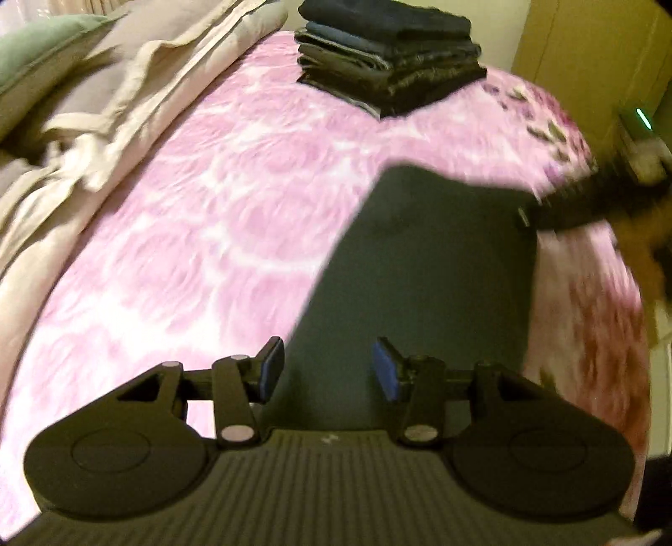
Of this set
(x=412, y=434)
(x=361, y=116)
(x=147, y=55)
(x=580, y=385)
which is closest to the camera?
(x=412, y=434)

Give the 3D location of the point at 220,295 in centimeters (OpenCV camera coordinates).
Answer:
(-10.4, 1.9, 28.0)

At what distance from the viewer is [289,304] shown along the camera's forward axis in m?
0.277

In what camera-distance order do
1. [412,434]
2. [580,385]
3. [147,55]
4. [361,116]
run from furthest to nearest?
[361,116] → [147,55] → [580,385] → [412,434]

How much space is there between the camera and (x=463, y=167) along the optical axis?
0.388 meters

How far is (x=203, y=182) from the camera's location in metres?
0.361

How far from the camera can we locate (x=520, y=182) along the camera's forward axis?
0.380 m

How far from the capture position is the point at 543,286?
0.923 feet

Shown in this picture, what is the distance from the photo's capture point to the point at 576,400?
21.7cm

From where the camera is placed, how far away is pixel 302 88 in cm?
49.4

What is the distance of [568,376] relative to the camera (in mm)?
230

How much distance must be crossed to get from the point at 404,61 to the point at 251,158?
273mm

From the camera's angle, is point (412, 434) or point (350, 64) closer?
point (412, 434)

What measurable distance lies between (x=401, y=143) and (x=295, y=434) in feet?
1.391

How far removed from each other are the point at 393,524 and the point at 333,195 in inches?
13.30

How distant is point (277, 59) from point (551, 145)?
0.604 metres

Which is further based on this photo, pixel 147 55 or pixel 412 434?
pixel 147 55

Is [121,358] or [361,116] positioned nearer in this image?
[121,358]

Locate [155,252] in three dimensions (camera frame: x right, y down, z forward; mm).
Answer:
(-194, -24, 303)

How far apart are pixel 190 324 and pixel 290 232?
0.448 ft

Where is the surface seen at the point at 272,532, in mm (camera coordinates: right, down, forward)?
(-9, 41, 36)

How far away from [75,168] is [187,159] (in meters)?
0.165

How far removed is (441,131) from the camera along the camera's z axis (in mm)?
433
